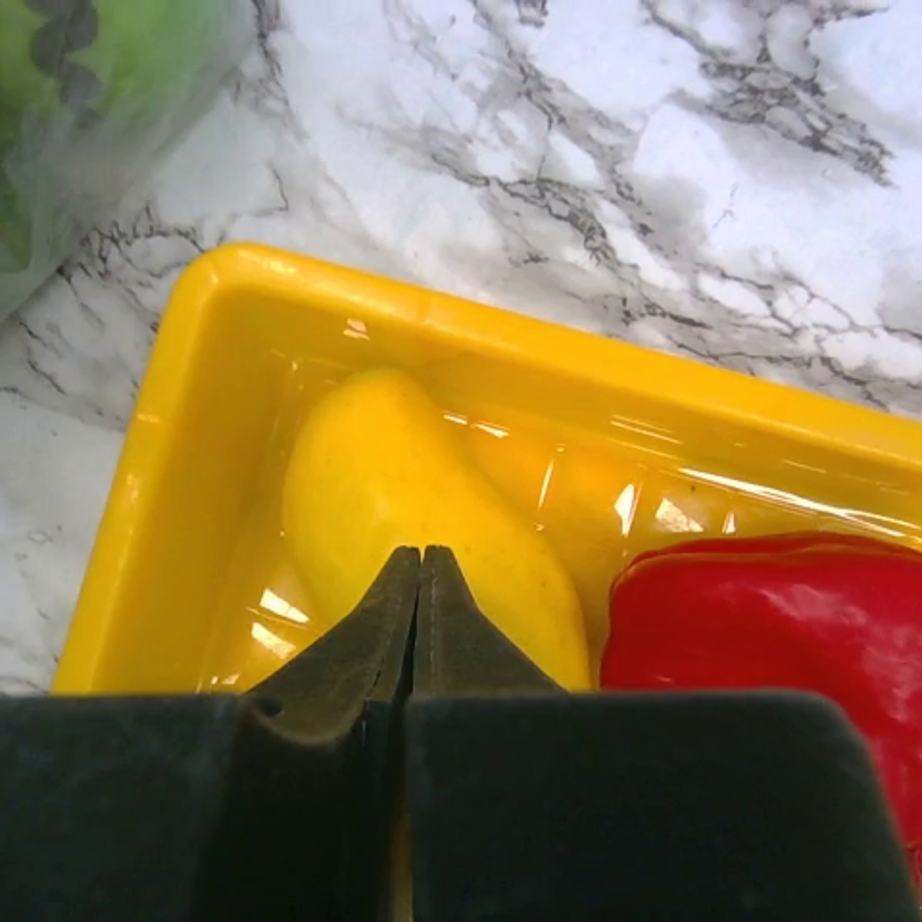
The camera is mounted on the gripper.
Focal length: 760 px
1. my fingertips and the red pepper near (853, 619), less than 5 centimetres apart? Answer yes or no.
No.
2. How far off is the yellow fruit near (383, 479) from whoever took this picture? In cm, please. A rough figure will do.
About 19 centimetres from the camera.
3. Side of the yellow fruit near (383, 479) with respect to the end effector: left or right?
Left, as far as I can tell.
